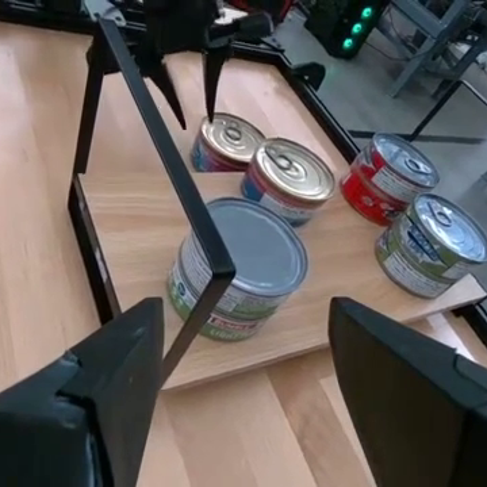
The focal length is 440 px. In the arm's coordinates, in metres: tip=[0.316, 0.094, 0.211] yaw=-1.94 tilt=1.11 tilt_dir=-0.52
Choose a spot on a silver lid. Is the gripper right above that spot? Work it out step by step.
Silver lid: at (453, 229)
Spot straight below the gripper: below the picture
Error right in the picture ~ 0.269 m
Error up in the picture ~ 0.226 m
Picture right, in the arm's axes = (cos(yaw), sin(yaw)) = (cos(-1.94), sin(-1.94)) = (-0.361, -0.933)
Picture up, in the arm's axes = (-sin(yaw), cos(yaw)) = (0.933, -0.361)
Move = error right * picture right + error up * picture up = 0.269 * (-0.361, -0.933) + 0.226 * (0.933, -0.361) = (0.114, -0.333) m
Target = tip + move = (0.316, 0.094) + (0.114, -0.333) = (0.430, -0.239) m
Length of the move = sqrt(0.114**2 + (-0.333)**2) = 0.352 m
Lined up (within 0.02 m)? 0.352 >= 0.02, so no
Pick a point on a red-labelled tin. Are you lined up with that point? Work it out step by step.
Red-labelled tin: at (397, 171)
Spot straight below the gripper: below the picture
Error right in the picture ~ 0.226 m
Error up in the picture ~ 0.292 m
Picture right, in the arm's axes = (cos(yaw), sin(yaw)) = (cos(-1.94), sin(-1.94)) = (-0.361, -0.933)
Picture up, in the arm's axes = (-sin(yaw), cos(yaw)) = (0.933, -0.361)
Move = error right * picture right + error up * picture up = 0.226 * (-0.361, -0.933) + 0.292 * (0.933, -0.361) = (0.191, -0.316) m
Target = tip + move = (0.316, 0.094) + (0.191, -0.316) = (0.507, -0.222) m
Length of the move = sqrt(0.191**2 + (-0.316)**2) = 0.369 m
Lined up (within 0.02 m)? 0.369 >= 0.02, so no
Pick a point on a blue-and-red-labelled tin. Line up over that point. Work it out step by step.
Blue-and-red-labelled tin: at (229, 140)
Spot straight below the gripper: below the picture
Error right in the picture ~ 0.065 m
Error up in the picture ~ 0.352 m
Picture right, in the arm's axes = (cos(yaw), sin(yaw)) = (cos(-1.94), sin(-1.94)) = (-0.361, -0.933)
Picture up, in the arm's axes = (-sin(yaw), cos(yaw)) = (0.933, -0.361)
Move = error right * picture right + error up * picture up = 0.065 * (-0.361, -0.933) + 0.352 * (0.933, -0.361) = (0.305, -0.188) m
Target = tip + move = (0.316, 0.094) + (0.305, -0.188) = (0.621, -0.094) m
Length of the move = sqrt(0.305**2 + (-0.188)**2) = 0.358 m
Lined up before the move (within 0.02 m)? 0.358 >= 0.02, so no
